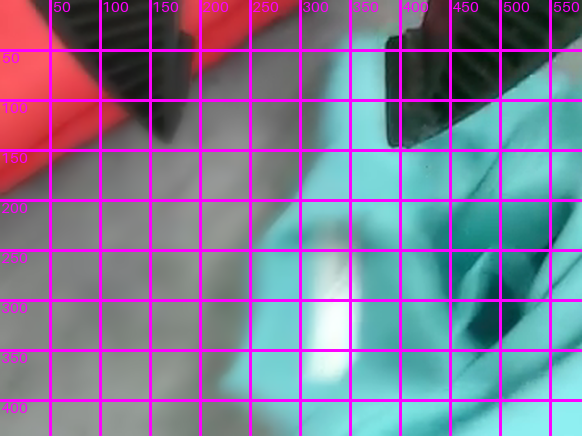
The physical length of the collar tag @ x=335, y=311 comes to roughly 47 mm.
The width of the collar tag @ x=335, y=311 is 15 mm.
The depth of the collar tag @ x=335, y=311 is 211 mm.
